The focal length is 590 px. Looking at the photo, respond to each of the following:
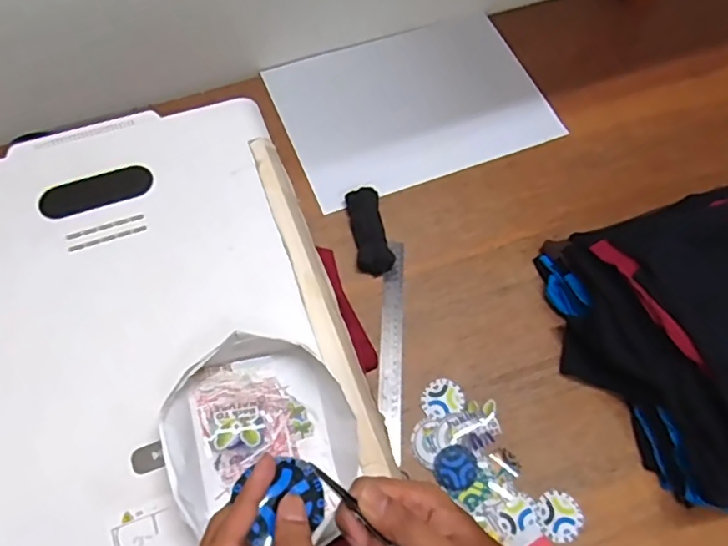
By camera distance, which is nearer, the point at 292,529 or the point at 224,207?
the point at 292,529

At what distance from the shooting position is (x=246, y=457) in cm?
54.1

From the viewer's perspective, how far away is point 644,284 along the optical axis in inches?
26.75

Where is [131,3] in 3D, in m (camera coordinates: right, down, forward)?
(-0.436, -0.505, 1.105)

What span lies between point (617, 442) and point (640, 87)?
62.2 cm

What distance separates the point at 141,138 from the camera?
692 millimetres

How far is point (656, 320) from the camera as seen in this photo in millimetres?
676

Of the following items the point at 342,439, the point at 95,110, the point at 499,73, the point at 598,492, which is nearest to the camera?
the point at 342,439

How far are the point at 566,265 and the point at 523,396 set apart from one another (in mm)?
179

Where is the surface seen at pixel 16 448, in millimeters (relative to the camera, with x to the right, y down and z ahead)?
(-335, 169, 568)

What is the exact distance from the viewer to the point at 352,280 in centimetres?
81.5

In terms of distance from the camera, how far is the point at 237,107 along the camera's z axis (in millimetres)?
722

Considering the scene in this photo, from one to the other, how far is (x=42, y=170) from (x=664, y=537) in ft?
2.738

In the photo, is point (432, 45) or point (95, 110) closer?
point (432, 45)

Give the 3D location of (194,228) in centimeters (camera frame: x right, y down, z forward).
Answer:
(-18.6, -4.9, 64.6)

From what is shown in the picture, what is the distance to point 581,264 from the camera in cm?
74.6

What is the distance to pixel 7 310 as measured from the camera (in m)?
0.610

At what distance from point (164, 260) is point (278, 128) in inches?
14.31

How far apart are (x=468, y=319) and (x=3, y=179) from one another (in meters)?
0.585

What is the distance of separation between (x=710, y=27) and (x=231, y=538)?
1.164 meters

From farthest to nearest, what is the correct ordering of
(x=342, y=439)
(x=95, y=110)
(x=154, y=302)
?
(x=95, y=110) → (x=154, y=302) → (x=342, y=439)

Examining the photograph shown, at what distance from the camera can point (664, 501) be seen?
0.707 metres
